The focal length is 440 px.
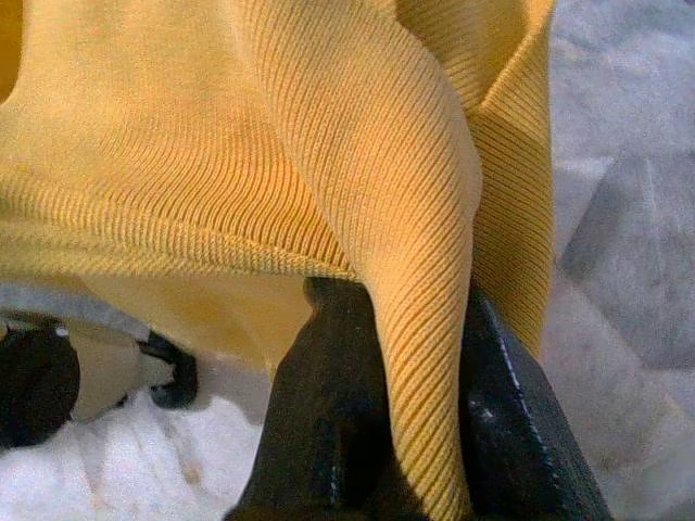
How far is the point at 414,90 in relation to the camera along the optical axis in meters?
0.067

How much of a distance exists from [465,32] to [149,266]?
8.2 cm

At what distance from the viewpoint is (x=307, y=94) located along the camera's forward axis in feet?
0.229

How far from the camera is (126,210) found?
0.087 metres

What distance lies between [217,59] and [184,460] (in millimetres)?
776

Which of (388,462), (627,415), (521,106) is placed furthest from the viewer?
(627,415)

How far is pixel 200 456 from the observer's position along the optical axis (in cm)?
73.0

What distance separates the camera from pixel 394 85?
0.068m

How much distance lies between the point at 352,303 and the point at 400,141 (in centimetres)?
2.5

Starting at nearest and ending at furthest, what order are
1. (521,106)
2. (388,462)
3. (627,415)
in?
(388,462)
(521,106)
(627,415)

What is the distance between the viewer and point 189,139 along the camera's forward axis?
0.099 metres

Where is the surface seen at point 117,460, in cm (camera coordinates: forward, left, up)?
(74.3, 38.8, -34.6)

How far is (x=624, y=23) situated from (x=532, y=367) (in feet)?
2.802

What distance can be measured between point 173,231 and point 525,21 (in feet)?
0.299

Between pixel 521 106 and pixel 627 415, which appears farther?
pixel 627 415

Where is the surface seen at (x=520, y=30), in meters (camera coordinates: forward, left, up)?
(0.101, -0.040, 0.052)

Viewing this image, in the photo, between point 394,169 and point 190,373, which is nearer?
point 394,169

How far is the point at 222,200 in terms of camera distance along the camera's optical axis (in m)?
0.086

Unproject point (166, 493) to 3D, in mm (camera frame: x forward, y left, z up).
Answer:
(729, 300, -393)

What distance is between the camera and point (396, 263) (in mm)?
62

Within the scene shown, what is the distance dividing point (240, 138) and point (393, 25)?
0.131 ft

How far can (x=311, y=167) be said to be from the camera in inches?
2.80

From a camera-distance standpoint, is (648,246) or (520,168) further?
(648,246)
